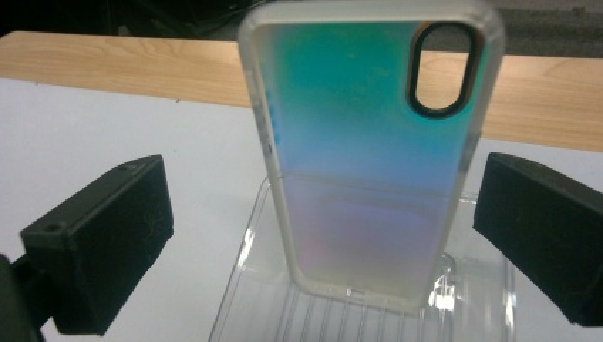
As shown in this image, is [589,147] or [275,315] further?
[589,147]

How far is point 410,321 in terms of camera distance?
0.540 ft

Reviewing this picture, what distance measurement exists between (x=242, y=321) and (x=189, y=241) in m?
0.07

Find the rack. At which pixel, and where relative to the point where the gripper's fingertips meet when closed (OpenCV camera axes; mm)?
(248, 299), offset (-41, 72, 76)

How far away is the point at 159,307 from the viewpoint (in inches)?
7.83

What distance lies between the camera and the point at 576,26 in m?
0.96

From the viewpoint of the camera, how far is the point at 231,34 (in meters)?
1.37

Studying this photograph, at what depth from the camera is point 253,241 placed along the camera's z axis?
8.09 inches

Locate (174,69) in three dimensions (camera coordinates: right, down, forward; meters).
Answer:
(-0.143, -0.114, 0.347)

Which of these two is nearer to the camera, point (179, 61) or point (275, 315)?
point (275, 315)

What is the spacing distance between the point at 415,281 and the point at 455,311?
0.03 m

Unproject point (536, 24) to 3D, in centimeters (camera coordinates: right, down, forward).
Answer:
(76.3, -47.1, 99.3)

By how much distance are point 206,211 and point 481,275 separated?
178 millimetres

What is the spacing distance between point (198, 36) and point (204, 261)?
1422 millimetres

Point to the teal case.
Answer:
(369, 143)

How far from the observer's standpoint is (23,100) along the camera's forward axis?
34.2cm

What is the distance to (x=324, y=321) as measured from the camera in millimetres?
173

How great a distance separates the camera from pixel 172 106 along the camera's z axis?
286 millimetres

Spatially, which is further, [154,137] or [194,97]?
[194,97]
